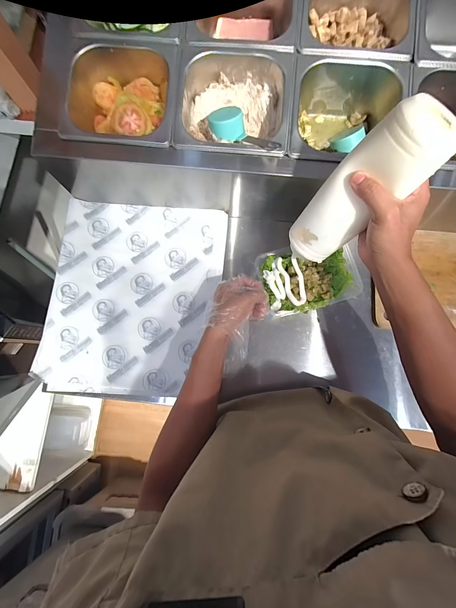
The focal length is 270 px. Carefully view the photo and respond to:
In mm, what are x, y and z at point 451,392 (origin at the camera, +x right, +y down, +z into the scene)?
(251, 99, 300)

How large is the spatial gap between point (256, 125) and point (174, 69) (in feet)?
0.499

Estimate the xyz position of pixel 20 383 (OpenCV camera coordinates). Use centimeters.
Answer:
(-60.0, 23.0, 77.4)

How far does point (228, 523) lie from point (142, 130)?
20.78 inches

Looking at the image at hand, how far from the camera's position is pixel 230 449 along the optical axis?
293 mm

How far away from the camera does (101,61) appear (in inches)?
17.61

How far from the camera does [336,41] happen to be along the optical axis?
48.0 cm

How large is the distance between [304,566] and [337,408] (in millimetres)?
222

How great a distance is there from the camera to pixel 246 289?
1.451 ft

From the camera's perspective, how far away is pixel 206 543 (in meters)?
0.185

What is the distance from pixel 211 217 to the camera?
0.539m

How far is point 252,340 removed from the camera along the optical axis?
0.509 meters

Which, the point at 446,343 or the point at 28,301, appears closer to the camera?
the point at 446,343

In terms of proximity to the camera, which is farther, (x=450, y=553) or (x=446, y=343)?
(x=446, y=343)

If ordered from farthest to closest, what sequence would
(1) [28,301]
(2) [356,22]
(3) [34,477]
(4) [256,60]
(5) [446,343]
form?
1. (1) [28,301]
2. (3) [34,477]
3. (2) [356,22]
4. (4) [256,60]
5. (5) [446,343]

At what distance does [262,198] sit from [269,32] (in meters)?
0.282

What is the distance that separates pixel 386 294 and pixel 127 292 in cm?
42.9

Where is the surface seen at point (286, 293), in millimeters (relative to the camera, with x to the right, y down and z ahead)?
(102, -19, 465)

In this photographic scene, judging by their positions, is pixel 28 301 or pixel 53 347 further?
pixel 28 301

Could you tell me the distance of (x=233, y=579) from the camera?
17.0cm

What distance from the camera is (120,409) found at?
51.44 inches

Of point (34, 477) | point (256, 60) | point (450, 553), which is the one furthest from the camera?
point (34, 477)

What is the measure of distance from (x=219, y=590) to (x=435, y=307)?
337 millimetres
